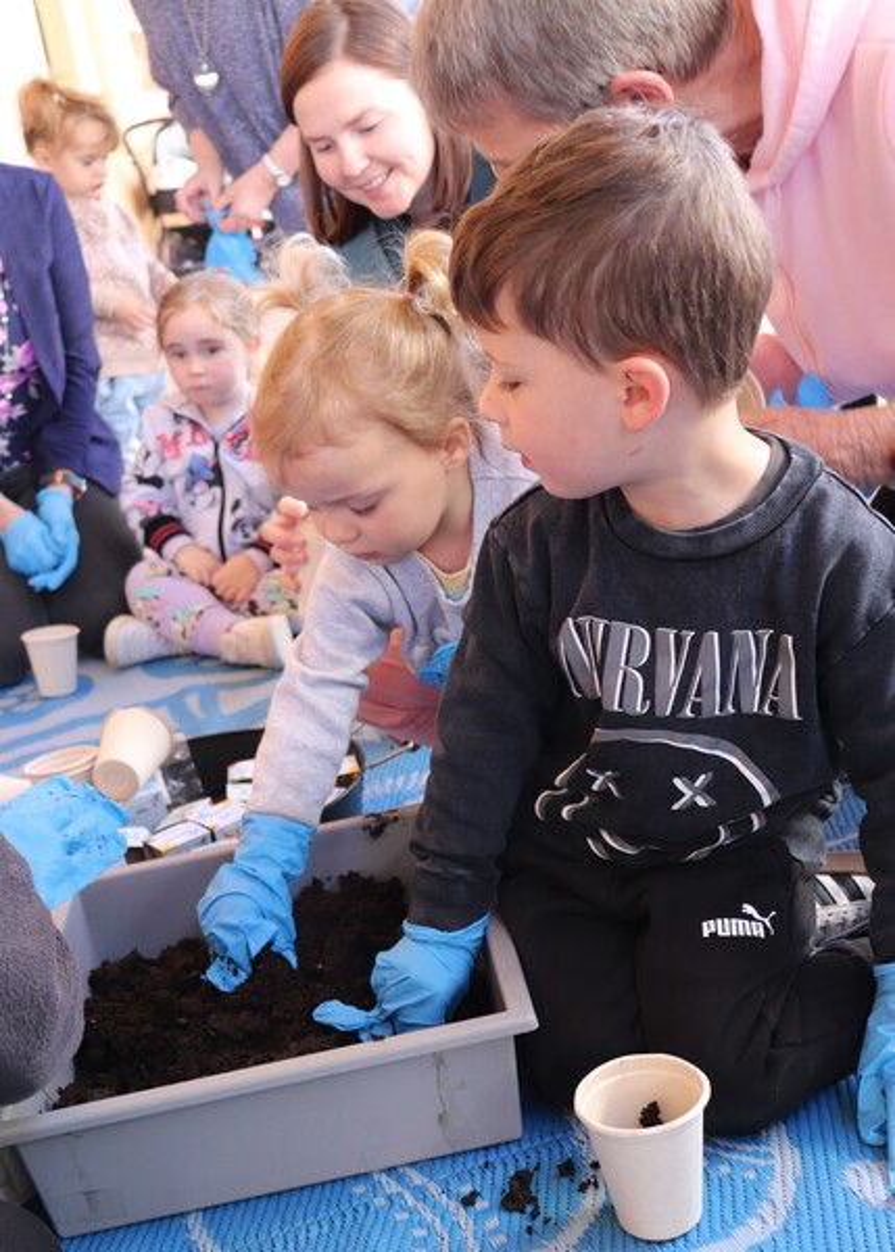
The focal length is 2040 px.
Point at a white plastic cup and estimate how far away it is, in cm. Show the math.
Location: (647, 1150)
Edge pixels: (635, 1054), (666, 1238)
Size in the image = √((666 − 635)² + (1238 − 1054)²) = 187 px
Physical size ≈ 11.3 cm
Distance = focal length × physical size ÷ size in the image = 2040 × 11.3 ÷ 187 = 123.3 cm
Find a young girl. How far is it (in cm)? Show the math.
Location: (376, 564)
Edge pixels: (238, 983), (439, 232)
Size in the image = √((439 − 238)² + (983 − 232)²) = 777 px
Physical size ≈ 56.9 cm
Distance = focal length × physical size ÷ size in the image = 2040 × 56.9 ÷ 777 = 149.4 cm
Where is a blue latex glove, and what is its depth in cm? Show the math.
Location: (412, 983)
Edge pixels: (336, 1029), (487, 927)
Size in the image = √((487 − 336)² + (1029 − 927)²) = 182 px
Physical size ≈ 12.3 cm
Distance = focal length × physical size ÷ size in the image = 2040 × 12.3 ÷ 182 = 137.9 cm
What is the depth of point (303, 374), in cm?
146.7
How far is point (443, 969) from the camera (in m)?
1.389
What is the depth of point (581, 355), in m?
1.217
